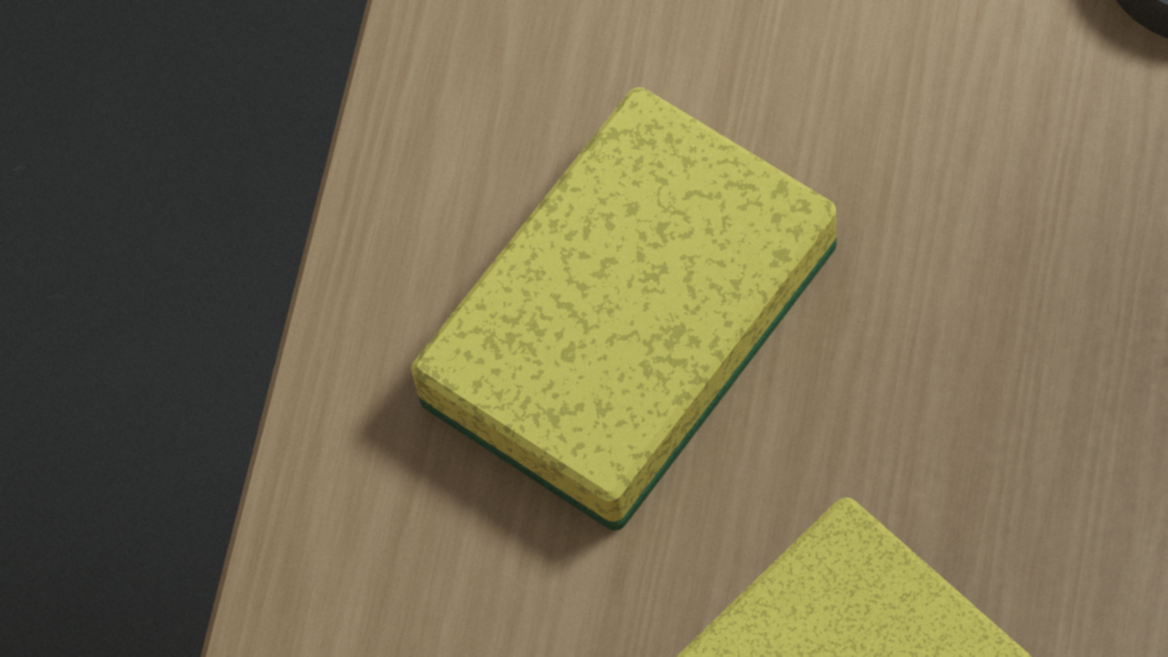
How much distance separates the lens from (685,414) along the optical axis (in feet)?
3.305

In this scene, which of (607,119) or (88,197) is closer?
(607,119)

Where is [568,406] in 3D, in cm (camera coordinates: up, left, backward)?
(-2.2, 0.4, -100.6)

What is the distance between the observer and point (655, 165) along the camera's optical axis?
40.75 inches

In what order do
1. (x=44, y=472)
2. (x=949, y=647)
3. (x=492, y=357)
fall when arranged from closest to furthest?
1. (x=949, y=647)
2. (x=492, y=357)
3. (x=44, y=472)

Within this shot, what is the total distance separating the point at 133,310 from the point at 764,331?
103.3 cm

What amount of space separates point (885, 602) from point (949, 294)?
0.386ft

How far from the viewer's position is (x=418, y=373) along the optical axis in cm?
101.4

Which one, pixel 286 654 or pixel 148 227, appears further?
pixel 148 227

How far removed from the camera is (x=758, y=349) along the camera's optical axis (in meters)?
1.034

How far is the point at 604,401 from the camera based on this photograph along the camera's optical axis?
1006 mm

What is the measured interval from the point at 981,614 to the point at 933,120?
172mm

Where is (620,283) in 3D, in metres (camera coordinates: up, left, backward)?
(0.013, -0.010, -1.020)

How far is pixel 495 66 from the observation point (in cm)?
108.1

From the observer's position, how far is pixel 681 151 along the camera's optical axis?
3.400 ft

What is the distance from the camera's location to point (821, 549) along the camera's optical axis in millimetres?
966
